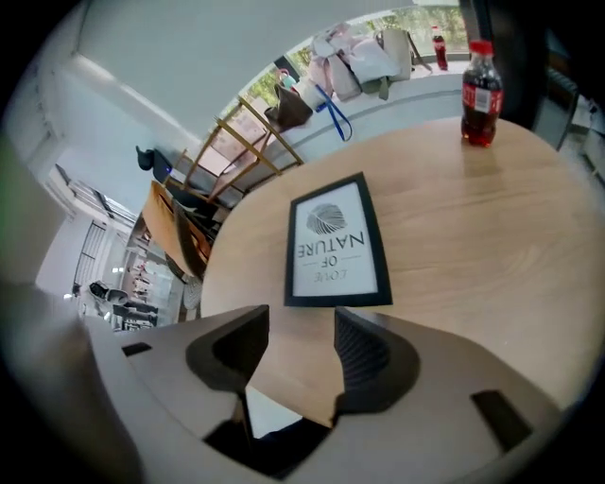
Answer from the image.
The depth of point column 387, row 308 is 5.4 in.
Of point column 214, row 266 and point column 380, row 249, the camera is closer to point column 380, row 249.
Measured in 3D, the distance from point column 257, row 194 to point column 290, row 224 is 9.2 in.
Looking through the camera, point column 257, row 194 is about 16.9 in away.
Of point column 290, row 224 and point column 171, row 265, the camera is closer to point column 290, row 224.
The scene depth at point column 303, row 170 is 13.2 in.
Point column 214, row 266 lies at a distance from point column 303, row 170 of about 16.1 in.
